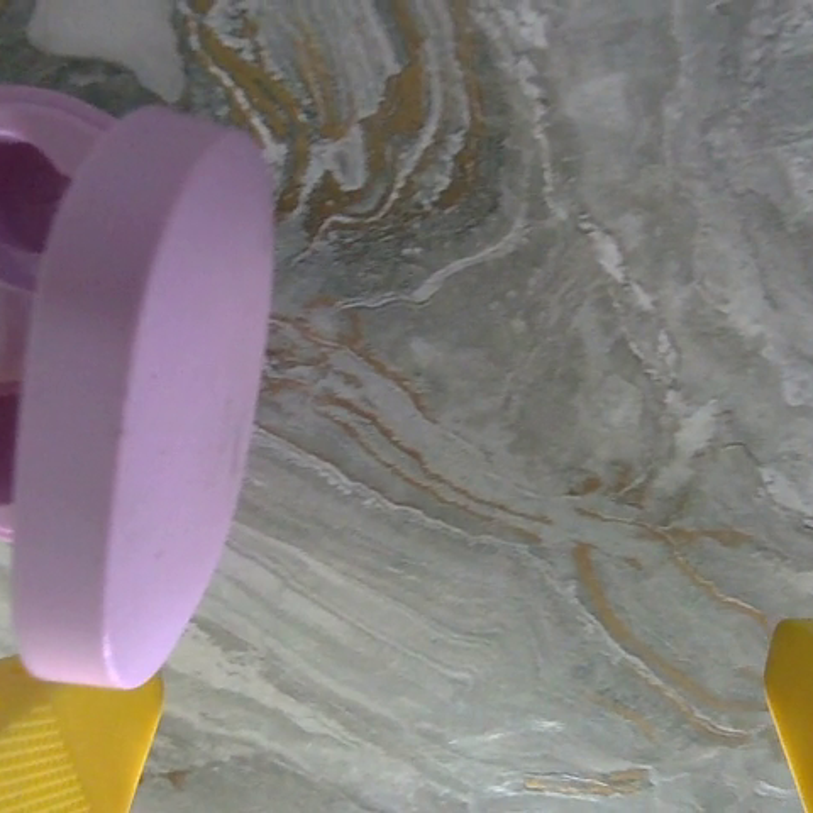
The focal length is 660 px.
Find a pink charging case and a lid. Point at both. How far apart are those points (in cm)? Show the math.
Pink charging case: pixel (95, 246), depth: about 5.1 cm
Lid: pixel (148, 314), depth: about 5.2 cm
Offset across the image: about 0.6 cm
Depth offset = 5.2 - 5.1 = 0.1 cm
Straight-line distance = sqrt(offset across the image^2 + depth offset^2) = sqrt(0.6^2 + 0.1^2) = 0.6 cm
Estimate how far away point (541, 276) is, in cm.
10.1
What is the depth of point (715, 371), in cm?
10.5
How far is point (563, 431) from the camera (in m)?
0.107
